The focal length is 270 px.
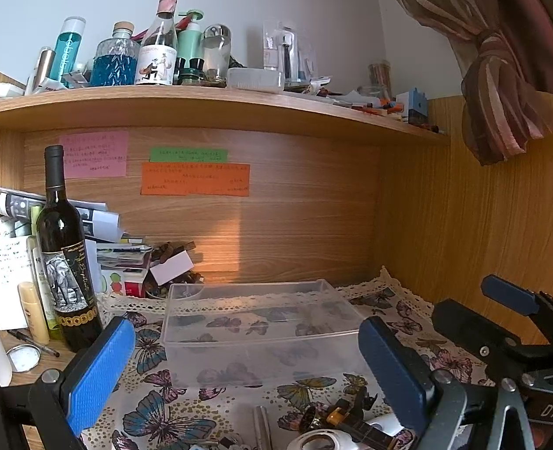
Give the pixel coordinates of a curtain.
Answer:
(497, 103)

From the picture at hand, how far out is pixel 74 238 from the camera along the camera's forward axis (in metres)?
0.266

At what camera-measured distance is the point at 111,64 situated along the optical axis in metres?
0.238

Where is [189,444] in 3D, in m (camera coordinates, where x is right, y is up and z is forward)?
(-0.077, -0.208, 0.182)

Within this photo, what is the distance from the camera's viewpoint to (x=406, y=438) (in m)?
0.195

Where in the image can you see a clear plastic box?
(260, 332)

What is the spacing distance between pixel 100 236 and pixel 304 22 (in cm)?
61.7

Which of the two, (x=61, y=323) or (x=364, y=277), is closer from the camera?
(x=61, y=323)

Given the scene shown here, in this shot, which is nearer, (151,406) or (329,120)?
(151,406)

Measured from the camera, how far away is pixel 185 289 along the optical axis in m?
0.393

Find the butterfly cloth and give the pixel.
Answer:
(160, 415)

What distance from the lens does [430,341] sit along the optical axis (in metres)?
0.371

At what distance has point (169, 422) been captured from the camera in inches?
8.06

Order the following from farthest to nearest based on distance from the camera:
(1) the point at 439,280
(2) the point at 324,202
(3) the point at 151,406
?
(2) the point at 324,202, (1) the point at 439,280, (3) the point at 151,406

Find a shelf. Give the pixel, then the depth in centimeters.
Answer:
[203, 103], 28.6 centimeters

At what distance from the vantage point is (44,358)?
240mm

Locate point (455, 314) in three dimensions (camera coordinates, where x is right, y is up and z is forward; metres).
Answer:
(0.089, -0.041, 0.105)

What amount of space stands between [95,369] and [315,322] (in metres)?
0.421

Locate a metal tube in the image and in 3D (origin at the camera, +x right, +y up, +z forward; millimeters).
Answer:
(265, 446), at (-4, -203, 186)

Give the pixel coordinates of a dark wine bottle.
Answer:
[68, 261]

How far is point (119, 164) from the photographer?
1.377 feet

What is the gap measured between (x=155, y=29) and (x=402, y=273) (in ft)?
2.029

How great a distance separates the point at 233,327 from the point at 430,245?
39.4cm
